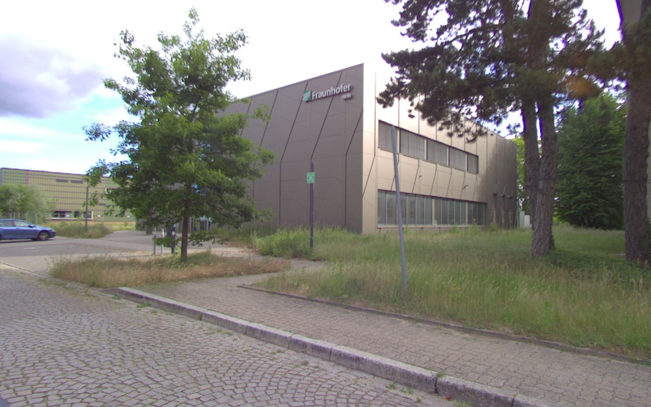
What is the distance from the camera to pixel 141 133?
10.5m

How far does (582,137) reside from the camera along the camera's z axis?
4545cm

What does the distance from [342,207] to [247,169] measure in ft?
40.0

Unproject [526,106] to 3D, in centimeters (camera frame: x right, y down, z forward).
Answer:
(434, -204, 882)

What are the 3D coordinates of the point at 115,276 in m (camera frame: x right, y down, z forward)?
(-4.72, 1.60, 9.07)

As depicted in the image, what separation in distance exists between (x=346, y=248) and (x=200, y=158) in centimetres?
796

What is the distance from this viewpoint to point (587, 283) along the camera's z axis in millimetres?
7571

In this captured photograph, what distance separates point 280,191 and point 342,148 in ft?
18.4

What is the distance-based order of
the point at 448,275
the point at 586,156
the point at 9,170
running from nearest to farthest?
the point at 448,275 → the point at 586,156 → the point at 9,170

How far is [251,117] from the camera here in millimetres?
11040

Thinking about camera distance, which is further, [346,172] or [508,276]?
[346,172]

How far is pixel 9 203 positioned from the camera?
62797 mm

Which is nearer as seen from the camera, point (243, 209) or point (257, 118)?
point (257, 118)

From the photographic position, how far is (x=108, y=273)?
9648 mm

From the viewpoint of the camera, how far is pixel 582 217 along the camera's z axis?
42.8 m

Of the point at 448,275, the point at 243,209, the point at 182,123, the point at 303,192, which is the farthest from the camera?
the point at 303,192

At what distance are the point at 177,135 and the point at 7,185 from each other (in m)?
86.0

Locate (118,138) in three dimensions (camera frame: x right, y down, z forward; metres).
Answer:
(-5.32, -1.63, 10.37)

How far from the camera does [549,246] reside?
39.6ft

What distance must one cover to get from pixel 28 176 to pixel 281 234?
80445 mm

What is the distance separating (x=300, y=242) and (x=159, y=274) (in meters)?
8.17

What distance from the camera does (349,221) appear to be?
23176 millimetres

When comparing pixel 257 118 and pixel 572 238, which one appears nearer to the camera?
pixel 257 118
